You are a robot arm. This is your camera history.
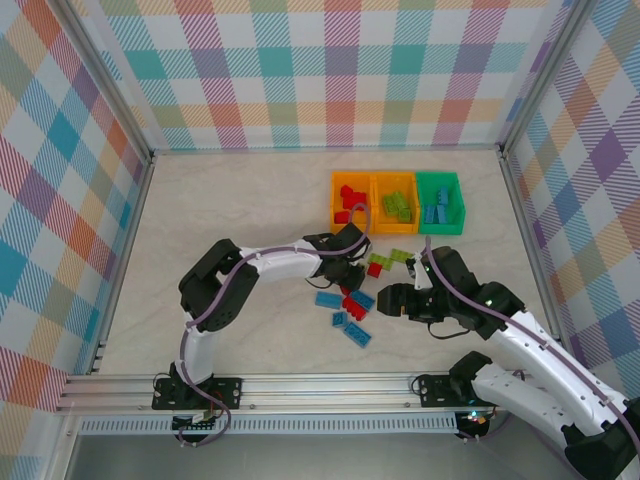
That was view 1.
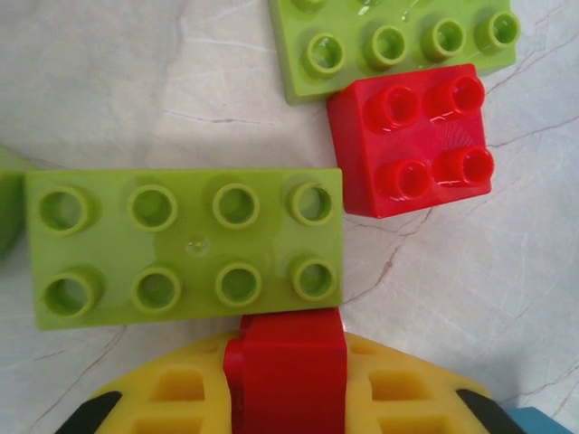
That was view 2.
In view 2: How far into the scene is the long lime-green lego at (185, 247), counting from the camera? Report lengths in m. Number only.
0.073
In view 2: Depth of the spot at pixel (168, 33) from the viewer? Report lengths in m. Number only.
0.087
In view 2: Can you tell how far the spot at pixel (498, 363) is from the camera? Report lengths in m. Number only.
0.113
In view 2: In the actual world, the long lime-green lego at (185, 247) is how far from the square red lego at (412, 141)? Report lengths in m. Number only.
0.057
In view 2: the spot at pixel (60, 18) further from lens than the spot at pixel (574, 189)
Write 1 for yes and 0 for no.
0
